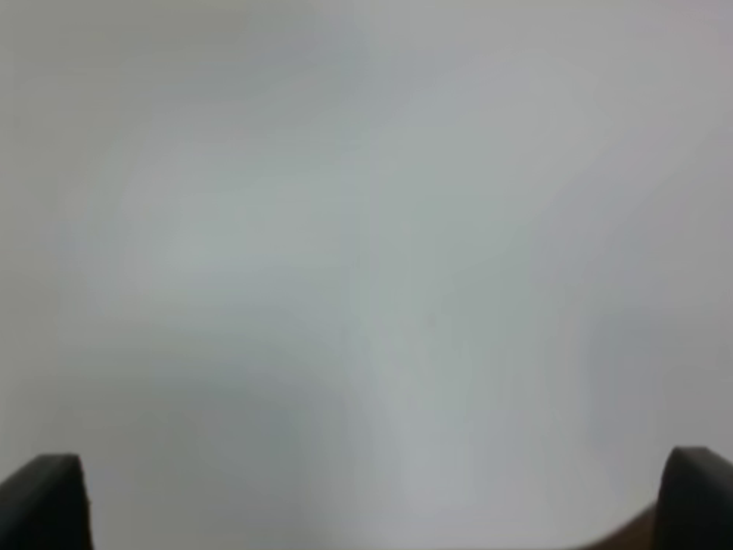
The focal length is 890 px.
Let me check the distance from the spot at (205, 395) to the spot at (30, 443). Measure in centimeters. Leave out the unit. 6.6
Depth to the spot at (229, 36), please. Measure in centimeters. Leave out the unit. 35.1
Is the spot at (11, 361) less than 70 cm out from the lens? yes
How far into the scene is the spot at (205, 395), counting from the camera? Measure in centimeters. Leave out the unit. 33.8
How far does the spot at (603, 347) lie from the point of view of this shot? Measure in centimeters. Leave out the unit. 34.7
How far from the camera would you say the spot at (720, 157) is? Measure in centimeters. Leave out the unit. 36.4
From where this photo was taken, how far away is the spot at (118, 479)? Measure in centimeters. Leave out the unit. 32.7
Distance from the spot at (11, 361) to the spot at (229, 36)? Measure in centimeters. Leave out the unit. 15.0
